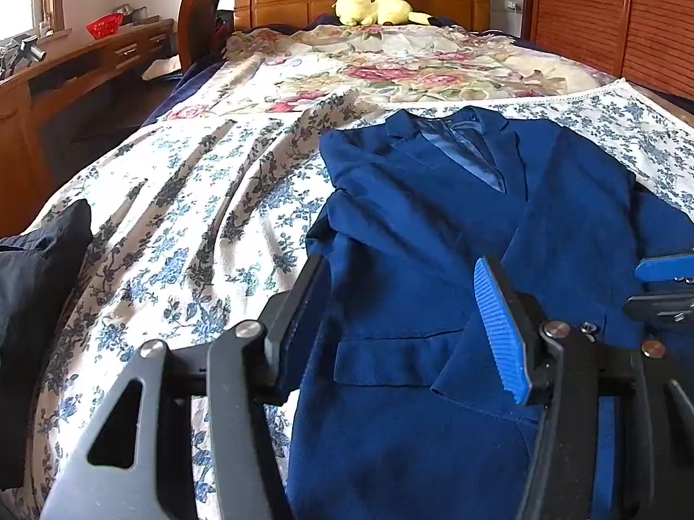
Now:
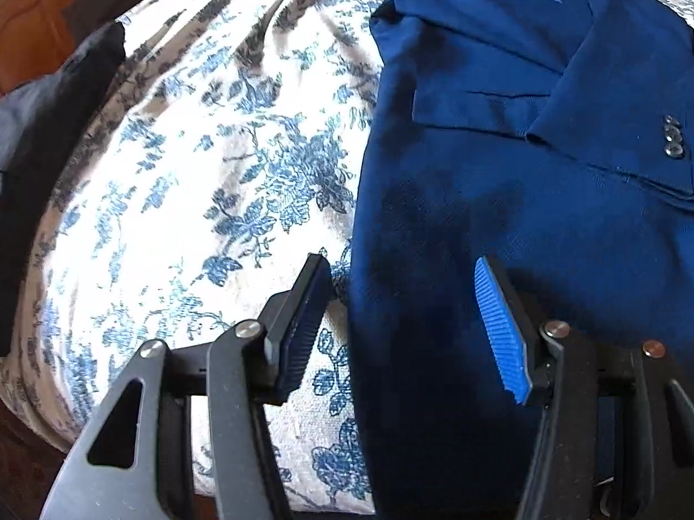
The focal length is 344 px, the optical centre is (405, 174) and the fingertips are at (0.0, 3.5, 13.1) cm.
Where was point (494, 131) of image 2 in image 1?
[404, 384]
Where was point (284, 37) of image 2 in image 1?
[231, 250]
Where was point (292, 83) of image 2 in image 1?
[239, 310]
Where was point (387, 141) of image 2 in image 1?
[311, 408]
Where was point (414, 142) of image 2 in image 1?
[333, 408]
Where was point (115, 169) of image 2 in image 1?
[98, 376]
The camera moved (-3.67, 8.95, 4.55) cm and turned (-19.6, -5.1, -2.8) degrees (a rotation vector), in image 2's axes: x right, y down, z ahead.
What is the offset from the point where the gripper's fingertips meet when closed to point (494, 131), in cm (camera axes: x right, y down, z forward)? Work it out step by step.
Same point in image 1: (404, 384)
Lens distortion: too large to triangulate
Depth ≈ 18.7 cm
Right of the camera ≈ 5.0 cm
Down from the camera ≈ -2.4 cm
From the fingertips = (right, down, depth) − fingertips = (5.0, -2.4, 18.7) − (0.0, 3.5, 13.1) = (5.0, -5.9, 5.6) cm
Between the fingers? no
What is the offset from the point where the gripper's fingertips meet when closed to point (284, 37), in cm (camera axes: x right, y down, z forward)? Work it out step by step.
Same point in image 1: (231, 250)
Lens distortion: too large to triangulate
Depth ≈ 30.1 cm
Right of the camera ≈ -11.7 cm
Down from the camera ≈ -13.5 cm
From the fingertips = (right, down, depth) − fingertips = (-11.7, -13.5, 30.1) − (0.0, 3.5, 13.1) = (-11.7, -17.0, 17.0) cm
Between the fingers? no
